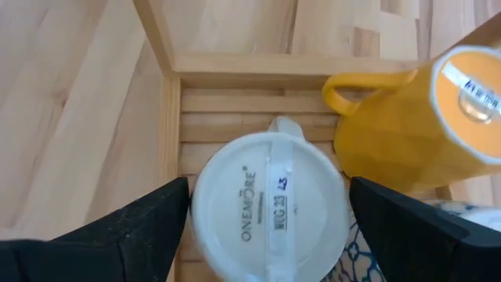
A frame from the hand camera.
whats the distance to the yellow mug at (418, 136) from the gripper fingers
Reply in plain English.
The yellow mug at (418, 136) is located 3.8 in from the end effector's fingertips.
